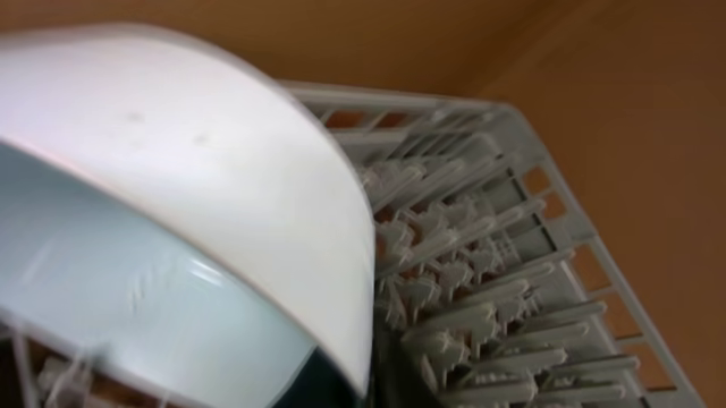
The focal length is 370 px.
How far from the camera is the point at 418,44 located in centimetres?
33.4

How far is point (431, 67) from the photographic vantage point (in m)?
0.372

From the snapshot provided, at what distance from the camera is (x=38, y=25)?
0.174m

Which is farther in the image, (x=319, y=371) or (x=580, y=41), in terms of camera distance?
(x=580, y=41)

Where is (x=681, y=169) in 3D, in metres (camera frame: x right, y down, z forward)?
(0.325, -0.034, 0.368)

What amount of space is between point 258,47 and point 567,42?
1.144ft

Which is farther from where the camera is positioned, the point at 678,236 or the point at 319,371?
the point at 678,236

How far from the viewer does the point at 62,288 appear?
0.402 feet

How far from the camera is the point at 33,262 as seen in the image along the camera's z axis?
0.379 ft

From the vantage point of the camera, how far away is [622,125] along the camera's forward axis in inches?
15.39

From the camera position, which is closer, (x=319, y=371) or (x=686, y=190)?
(x=319, y=371)

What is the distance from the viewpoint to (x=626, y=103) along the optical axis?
38.4 cm

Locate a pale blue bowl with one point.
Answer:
(204, 194)

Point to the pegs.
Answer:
(498, 296)

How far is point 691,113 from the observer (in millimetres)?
354

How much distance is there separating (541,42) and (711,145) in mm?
195

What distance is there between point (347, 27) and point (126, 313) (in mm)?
238

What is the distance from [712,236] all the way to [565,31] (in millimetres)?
260

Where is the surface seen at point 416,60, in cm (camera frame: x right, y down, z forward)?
(5.5, -13.7, 35.2)
